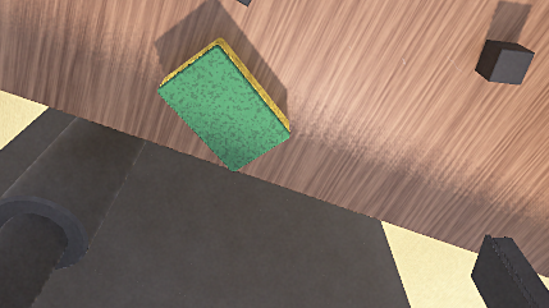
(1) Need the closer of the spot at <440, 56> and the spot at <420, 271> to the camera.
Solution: the spot at <440, 56>
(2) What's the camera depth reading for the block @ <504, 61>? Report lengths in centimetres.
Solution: roughly 28.0 cm
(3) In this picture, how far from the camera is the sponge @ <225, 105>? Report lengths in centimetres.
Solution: roughly 29.6 cm
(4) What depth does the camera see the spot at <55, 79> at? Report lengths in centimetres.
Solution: roughly 31.2 cm
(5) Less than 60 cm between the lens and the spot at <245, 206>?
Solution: no
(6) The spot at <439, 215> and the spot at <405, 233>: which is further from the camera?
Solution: the spot at <405, 233>
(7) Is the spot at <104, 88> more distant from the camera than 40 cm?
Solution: no
